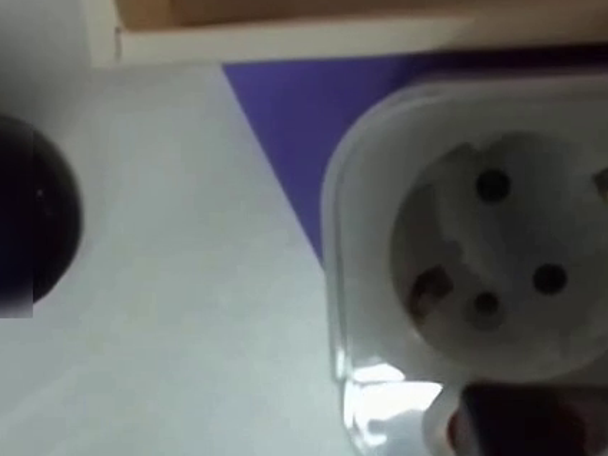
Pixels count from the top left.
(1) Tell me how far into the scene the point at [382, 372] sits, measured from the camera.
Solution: approximately 17.2 centimetres
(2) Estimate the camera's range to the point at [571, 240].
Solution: approximately 17.6 centimetres
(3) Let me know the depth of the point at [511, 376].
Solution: approximately 16.7 centimetres
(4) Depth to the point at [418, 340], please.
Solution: approximately 16.8 centimetres
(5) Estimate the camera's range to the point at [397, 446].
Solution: approximately 17.7 centimetres
